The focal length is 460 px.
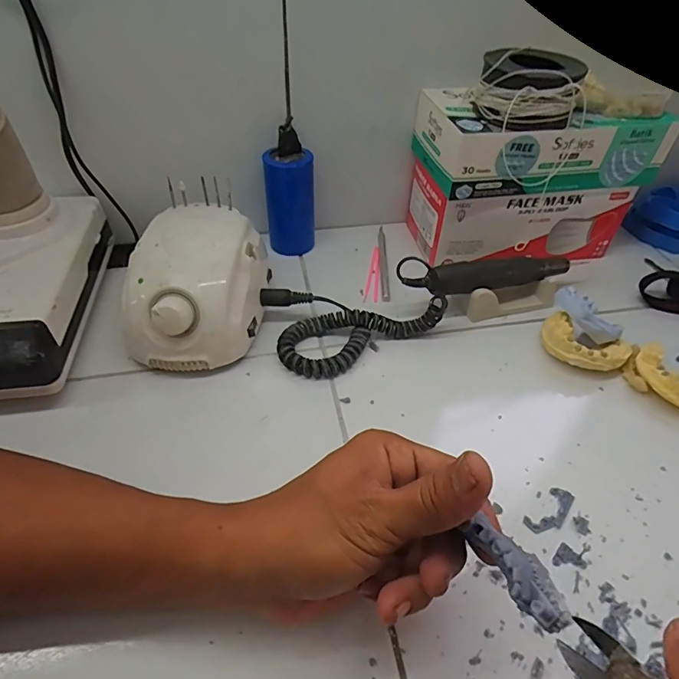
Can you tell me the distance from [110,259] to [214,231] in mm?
140

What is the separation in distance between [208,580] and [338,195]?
41.6cm

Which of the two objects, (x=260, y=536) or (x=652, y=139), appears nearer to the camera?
(x=260, y=536)

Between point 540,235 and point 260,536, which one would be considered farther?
point 540,235

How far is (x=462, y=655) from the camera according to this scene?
0.247 m

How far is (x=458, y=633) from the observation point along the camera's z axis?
0.255 meters

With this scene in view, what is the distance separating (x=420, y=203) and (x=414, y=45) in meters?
0.145

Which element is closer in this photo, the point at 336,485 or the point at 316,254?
the point at 336,485

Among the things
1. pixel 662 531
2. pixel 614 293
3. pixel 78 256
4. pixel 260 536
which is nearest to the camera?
pixel 260 536

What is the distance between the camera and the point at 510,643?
25.1 centimetres

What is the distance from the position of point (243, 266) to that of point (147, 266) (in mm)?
74

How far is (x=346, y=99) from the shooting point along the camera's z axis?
45.9 centimetres

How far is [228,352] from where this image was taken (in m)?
0.371

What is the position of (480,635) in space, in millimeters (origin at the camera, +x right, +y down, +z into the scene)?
(78, 163, 254)

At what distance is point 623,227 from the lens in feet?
1.788

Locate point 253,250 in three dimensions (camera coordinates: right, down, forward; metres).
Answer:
(-0.075, -0.078, 0.401)

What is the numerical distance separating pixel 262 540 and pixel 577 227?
1.412ft

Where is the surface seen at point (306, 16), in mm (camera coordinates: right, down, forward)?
(-29, -279, 398)

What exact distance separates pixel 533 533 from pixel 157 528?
0.225 metres

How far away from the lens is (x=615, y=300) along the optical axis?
45.6 centimetres

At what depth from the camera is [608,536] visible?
0.292 m

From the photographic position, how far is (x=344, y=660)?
244 millimetres

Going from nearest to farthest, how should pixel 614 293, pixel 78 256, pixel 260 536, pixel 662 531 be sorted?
pixel 260 536, pixel 662 531, pixel 78 256, pixel 614 293
